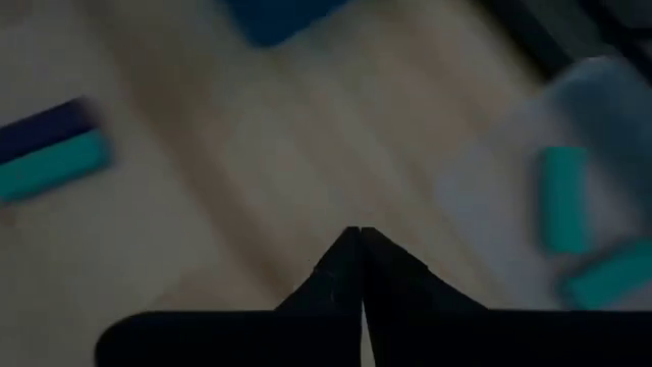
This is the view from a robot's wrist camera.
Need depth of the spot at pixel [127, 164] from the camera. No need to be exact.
about 25 cm
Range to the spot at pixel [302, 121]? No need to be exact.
about 25 cm
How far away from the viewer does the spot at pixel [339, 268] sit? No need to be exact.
about 7 cm
